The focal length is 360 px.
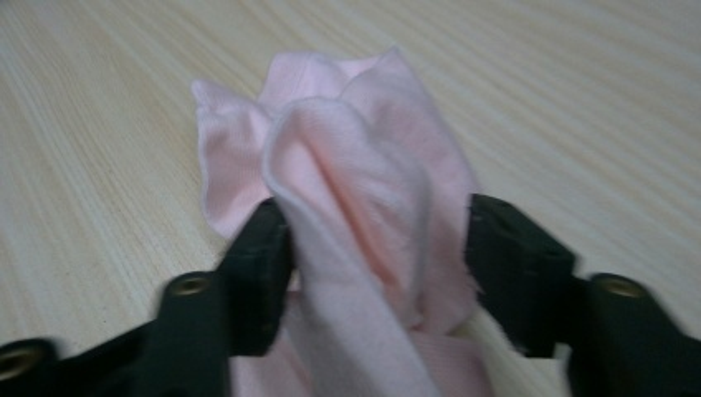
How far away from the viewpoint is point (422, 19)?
170 mm

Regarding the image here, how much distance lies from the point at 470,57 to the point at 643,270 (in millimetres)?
105

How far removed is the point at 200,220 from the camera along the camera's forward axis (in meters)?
0.14

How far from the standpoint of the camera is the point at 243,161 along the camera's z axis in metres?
0.13

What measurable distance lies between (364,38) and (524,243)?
132 millimetres

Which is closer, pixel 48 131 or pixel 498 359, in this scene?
pixel 498 359

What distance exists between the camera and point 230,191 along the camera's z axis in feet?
0.42

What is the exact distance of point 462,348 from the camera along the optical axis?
0.09 m

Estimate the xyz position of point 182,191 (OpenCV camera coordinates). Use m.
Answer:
(-0.068, -0.003, 0.145)

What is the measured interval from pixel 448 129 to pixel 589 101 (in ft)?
0.20

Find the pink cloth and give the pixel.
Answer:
[356, 166]

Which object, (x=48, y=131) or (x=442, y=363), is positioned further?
(x=48, y=131)

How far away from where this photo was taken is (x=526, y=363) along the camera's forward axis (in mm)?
110

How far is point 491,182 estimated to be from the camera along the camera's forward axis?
0.13 meters

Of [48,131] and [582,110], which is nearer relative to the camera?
[582,110]

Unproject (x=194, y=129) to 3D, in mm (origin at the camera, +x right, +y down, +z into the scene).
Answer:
(-68, -30, 157)

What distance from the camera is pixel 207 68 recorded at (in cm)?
17.1

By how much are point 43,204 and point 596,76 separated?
237 millimetres
